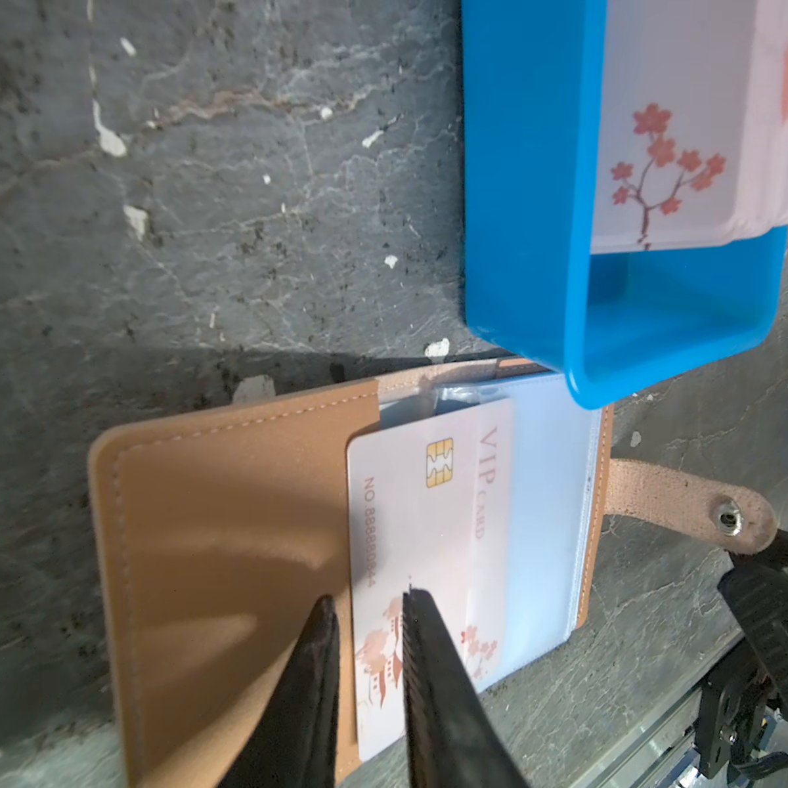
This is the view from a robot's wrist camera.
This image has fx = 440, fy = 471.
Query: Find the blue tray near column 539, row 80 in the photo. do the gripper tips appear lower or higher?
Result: lower
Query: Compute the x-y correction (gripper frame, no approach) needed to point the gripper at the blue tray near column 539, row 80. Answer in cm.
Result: right: 3.2, then up: 9.7
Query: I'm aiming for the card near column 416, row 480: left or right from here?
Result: right
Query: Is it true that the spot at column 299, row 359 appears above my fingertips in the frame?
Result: yes
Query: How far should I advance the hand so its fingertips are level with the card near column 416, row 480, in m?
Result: 0.025
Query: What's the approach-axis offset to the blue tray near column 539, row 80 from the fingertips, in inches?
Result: 1.5
